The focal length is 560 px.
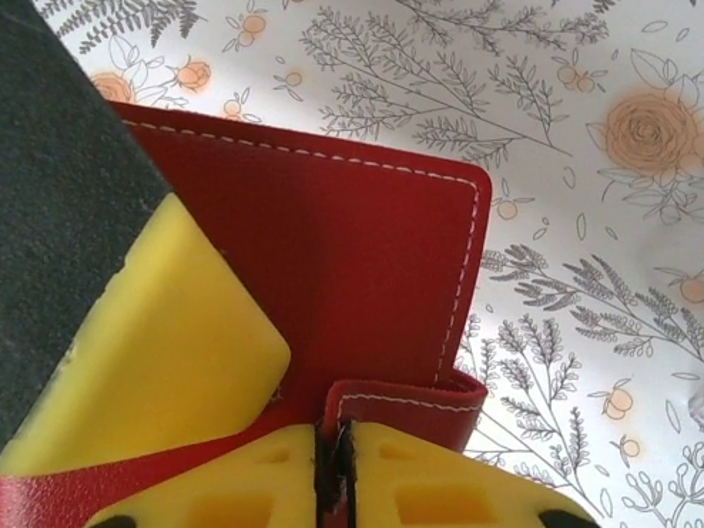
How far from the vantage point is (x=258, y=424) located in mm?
100

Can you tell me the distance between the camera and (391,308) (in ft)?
0.334

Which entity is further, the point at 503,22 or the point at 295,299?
the point at 503,22

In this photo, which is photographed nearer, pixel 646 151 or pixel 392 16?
pixel 646 151

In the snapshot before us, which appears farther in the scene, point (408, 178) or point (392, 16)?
point (392, 16)

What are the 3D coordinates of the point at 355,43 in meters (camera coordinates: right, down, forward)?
(0.002, -0.120, 0.297)

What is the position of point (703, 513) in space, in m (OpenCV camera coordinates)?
(0.148, 0.105, 0.244)

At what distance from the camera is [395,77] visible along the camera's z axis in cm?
29.1

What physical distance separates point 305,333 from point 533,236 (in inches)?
7.77

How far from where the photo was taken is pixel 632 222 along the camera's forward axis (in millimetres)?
266

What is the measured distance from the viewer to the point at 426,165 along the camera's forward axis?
98 mm

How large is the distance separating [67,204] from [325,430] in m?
0.056

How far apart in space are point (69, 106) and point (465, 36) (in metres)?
0.271

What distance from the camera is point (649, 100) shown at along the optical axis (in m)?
0.275

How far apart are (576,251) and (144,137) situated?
227mm

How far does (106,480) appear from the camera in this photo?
0.093 meters

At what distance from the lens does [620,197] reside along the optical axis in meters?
0.269

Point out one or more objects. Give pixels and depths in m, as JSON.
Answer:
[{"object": "card holder", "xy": [352, 268], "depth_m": 0.099}]
